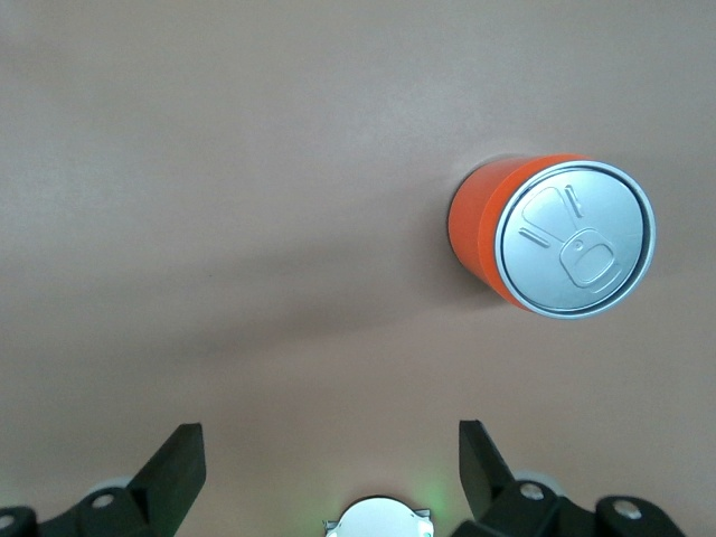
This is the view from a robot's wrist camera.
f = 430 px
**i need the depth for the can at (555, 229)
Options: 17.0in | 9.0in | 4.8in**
17.0in

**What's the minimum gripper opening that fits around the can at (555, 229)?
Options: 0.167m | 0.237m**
0.167m

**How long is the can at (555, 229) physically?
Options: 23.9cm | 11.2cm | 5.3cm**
23.9cm

